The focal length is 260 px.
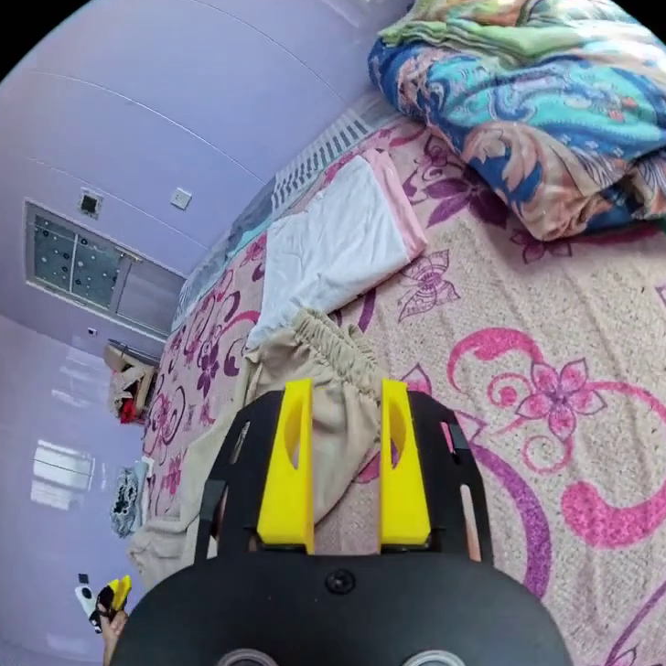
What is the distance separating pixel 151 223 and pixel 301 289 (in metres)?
1.215

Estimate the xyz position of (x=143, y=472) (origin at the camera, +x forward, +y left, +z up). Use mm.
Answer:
(562, 565, -374)

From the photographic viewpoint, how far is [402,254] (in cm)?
24.2

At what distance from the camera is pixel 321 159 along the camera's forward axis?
66.6 cm

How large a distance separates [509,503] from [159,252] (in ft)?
5.125

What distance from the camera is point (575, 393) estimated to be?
114 mm

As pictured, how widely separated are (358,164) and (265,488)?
47.6cm

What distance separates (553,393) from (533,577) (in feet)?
0.378

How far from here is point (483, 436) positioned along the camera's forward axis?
14.2 cm

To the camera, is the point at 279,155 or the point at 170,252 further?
the point at 170,252

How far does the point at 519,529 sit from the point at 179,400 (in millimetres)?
724

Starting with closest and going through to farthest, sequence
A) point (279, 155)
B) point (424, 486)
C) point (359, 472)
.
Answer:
1. point (424, 486)
2. point (359, 472)
3. point (279, 155)

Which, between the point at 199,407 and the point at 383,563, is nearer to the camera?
the point at 383,563

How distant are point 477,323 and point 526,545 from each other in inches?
6.24

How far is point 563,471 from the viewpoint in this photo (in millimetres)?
99

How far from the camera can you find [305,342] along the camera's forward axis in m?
0.233

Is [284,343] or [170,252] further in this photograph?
[170,252]

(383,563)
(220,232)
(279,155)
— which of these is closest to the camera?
(383,563)

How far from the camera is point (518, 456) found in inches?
4.80

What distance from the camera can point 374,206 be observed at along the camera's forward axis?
0.309 m

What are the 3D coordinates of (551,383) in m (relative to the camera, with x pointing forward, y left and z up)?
(0.127, -0.139, -0.026)

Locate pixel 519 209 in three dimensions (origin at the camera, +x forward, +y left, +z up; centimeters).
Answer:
(15.3, -13.4, 9.8)

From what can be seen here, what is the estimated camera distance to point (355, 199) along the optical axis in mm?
349
